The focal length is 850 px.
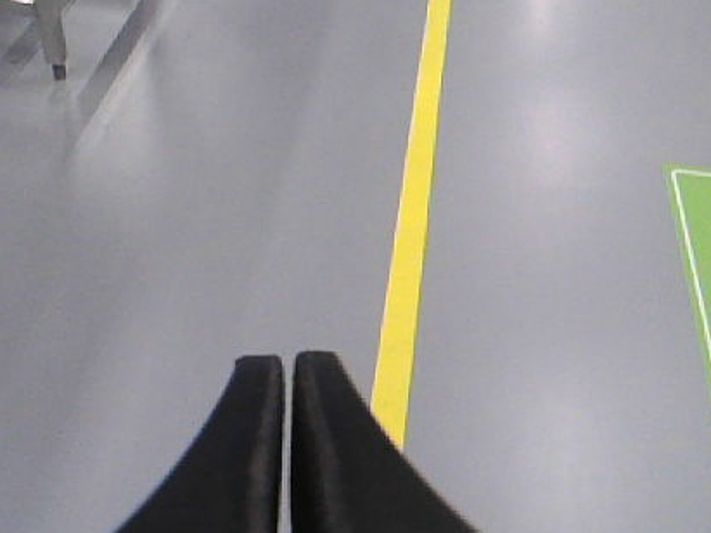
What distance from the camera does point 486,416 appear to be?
4.394ft

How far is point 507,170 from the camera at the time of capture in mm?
1760

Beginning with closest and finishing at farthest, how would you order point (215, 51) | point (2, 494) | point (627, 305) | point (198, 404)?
1. point (2, 494)
2. point (198, 404)
3. point (627, 305)
4. point (215, 51)

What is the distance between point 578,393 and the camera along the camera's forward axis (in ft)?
4.555

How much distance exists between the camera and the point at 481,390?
137.4 centimetres

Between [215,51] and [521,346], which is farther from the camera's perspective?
[215,51]

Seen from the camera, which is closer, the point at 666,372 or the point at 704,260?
the point at 666,372

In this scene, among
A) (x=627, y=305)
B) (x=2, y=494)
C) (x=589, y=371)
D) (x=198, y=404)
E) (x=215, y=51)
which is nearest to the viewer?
(x=2, y=494)

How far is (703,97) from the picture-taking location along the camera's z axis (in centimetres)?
200.4

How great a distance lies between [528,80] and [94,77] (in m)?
1.000

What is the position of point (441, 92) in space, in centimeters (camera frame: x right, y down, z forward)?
(19.6, -39.5, 193.6)

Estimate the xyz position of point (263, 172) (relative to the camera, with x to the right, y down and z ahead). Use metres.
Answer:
(-0.183, -0.189, 1.693)

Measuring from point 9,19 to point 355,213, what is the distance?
1.066 meters

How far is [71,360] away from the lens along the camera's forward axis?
1.339 m

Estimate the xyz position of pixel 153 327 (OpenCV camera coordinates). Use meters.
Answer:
(-0.334, 0.102, 1.397)

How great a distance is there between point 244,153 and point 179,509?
1685 millimetres

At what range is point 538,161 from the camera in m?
1.787

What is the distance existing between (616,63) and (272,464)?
215.1cm

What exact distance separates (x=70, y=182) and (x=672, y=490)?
45.76 inches

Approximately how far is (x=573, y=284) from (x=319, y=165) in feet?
1.773

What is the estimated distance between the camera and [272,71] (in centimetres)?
194.0

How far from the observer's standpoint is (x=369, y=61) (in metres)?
2.005

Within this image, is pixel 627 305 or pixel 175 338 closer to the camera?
pixel 175 338
